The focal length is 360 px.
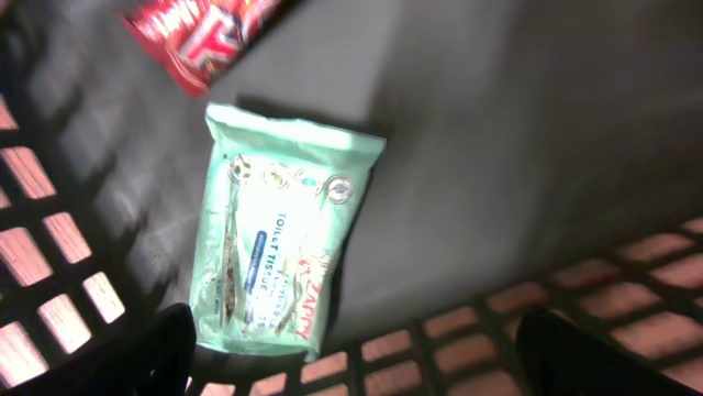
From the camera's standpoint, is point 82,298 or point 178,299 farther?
point 178,299

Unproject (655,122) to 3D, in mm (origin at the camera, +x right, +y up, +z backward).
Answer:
(158, 40, -185)

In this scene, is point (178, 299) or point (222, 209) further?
point (178, 299)

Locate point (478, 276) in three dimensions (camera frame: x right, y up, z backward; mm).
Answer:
(70, -44, -201)

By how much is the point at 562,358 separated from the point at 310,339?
135 mm

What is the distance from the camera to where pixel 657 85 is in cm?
18.1

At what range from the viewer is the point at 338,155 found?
17.6cm

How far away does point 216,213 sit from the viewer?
0.174 metres

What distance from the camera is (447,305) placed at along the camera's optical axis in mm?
202

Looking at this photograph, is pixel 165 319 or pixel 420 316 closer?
pixel 165 319

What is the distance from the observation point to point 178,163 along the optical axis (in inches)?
7.60

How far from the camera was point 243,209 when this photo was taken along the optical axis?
17.5 cm

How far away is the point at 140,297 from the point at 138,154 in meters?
0.080

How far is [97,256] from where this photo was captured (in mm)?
187

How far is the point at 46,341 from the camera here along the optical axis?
0.151 meters

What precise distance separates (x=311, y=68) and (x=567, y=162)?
5.68 inches

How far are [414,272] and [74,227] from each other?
0.181 meters

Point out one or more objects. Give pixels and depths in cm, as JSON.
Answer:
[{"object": "green tissue pack", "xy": [279, 238], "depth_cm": 17.8}, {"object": "red packet", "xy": [203, 32], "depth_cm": 16.0}]
